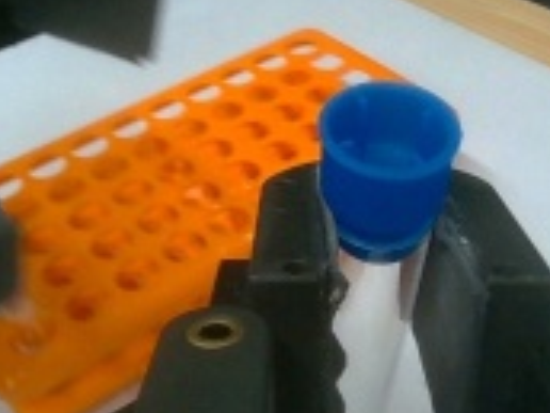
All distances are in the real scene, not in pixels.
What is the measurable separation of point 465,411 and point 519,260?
0.062ft

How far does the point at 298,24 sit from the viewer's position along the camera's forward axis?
1.679ft

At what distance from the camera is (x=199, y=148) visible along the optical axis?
338mm

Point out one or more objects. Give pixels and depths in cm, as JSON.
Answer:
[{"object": "blue cap", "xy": [388, 174], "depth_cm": 6.7}]

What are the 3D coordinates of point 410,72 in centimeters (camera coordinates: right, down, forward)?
(9.0, -8.9, 45.5)

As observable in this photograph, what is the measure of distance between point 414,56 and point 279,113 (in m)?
0.15

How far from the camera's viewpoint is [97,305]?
0.28 m

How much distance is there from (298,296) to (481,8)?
0.53m

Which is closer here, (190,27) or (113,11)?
(113,11)

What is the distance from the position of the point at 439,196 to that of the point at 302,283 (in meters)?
0.02

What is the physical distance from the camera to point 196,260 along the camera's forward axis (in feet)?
0.93

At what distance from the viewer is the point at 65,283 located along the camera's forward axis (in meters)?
0.29

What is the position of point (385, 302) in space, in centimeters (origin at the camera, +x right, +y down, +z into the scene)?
(1.3, 1.1, 8.1)

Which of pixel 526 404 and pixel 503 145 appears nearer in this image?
pixel 526 404

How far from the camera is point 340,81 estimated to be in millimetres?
372

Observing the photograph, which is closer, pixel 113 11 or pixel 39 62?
pixel 113 11

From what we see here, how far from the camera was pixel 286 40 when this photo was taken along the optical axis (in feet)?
1.33

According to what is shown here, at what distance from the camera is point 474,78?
44.3 cm
